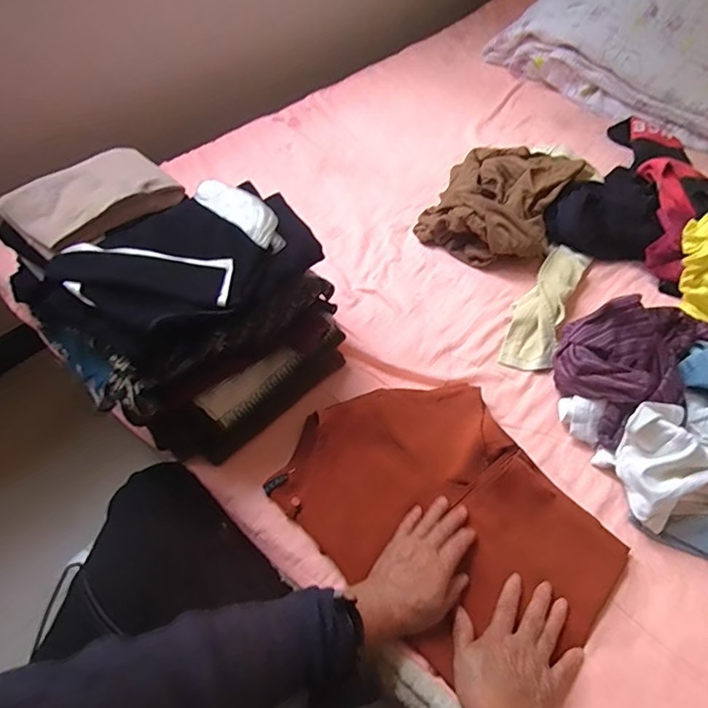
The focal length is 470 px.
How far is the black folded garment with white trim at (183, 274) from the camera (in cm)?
55.3
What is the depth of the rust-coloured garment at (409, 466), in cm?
56.5
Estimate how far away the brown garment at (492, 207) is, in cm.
87.5
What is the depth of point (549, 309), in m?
0.746
